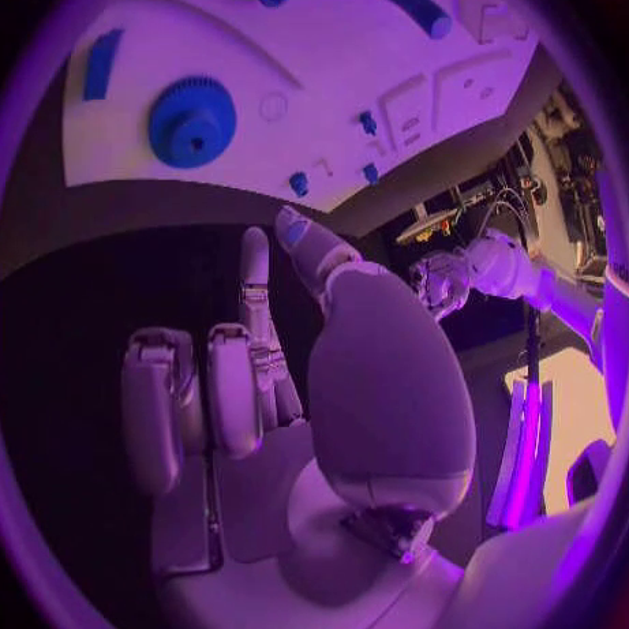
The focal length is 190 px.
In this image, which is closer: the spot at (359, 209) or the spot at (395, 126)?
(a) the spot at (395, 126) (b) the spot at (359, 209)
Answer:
(a)
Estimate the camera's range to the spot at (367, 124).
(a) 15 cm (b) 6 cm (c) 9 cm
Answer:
(a)
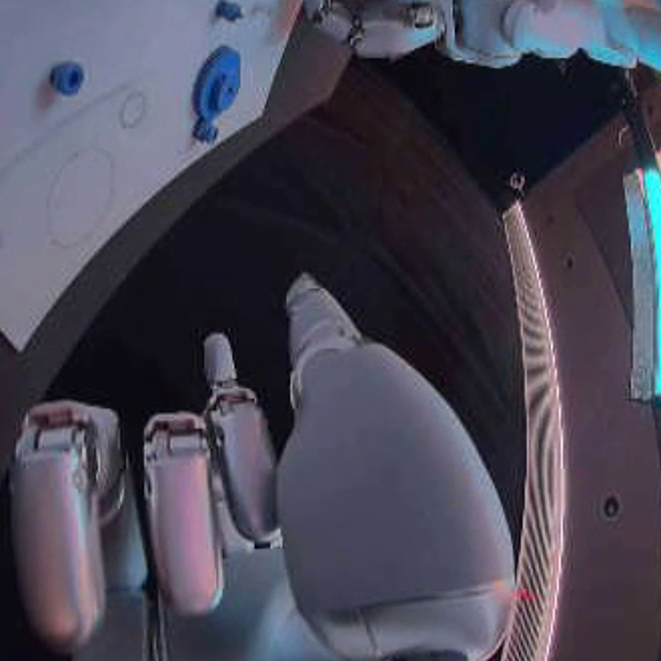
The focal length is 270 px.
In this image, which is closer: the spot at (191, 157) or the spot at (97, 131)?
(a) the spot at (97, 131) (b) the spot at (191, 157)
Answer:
(a)
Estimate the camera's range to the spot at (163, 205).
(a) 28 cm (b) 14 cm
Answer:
(a)
